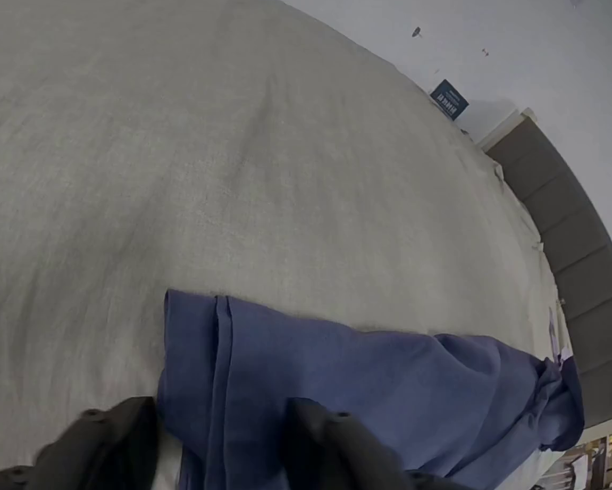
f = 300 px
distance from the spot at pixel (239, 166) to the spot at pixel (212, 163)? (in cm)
Straight line: 1.8 cm.
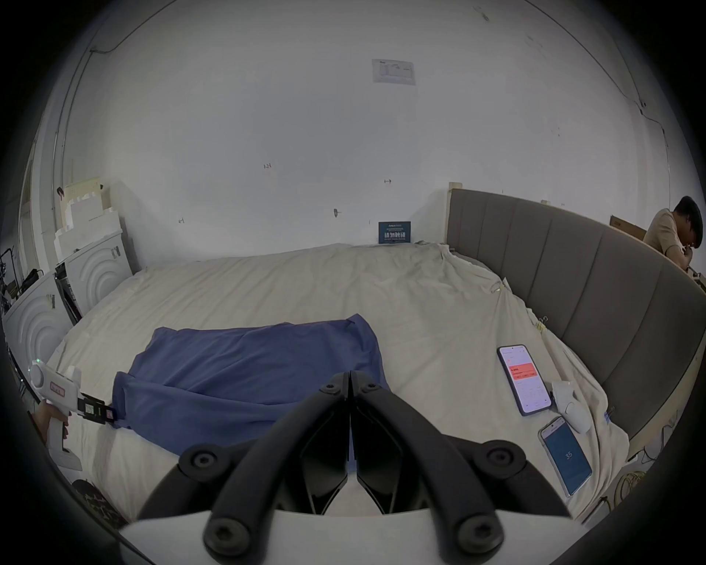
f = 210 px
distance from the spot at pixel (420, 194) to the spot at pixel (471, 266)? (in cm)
Straight line: 53.0 cm.
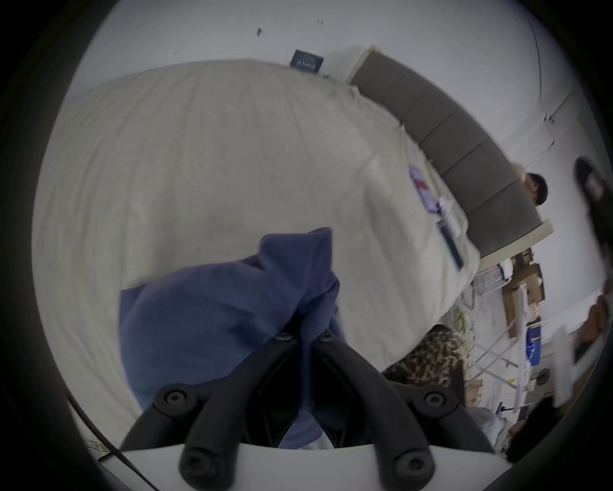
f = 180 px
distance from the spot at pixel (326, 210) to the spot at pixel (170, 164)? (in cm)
Straight line: 24.9 cm.
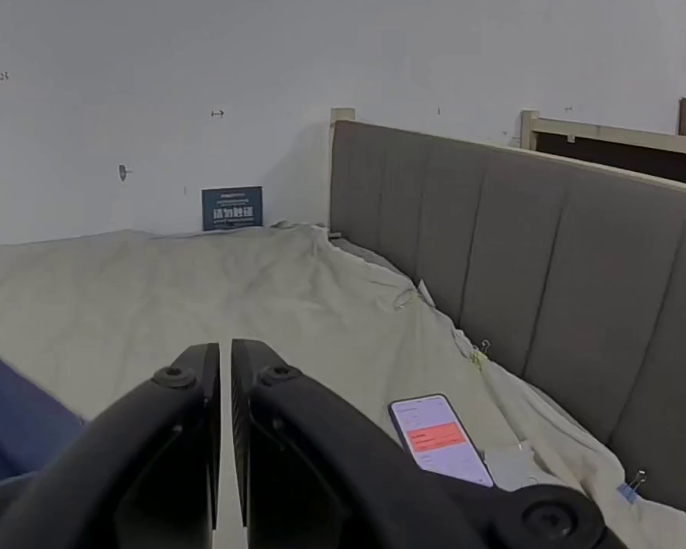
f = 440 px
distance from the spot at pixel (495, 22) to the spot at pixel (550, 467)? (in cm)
Straight line: 146.4 cm.
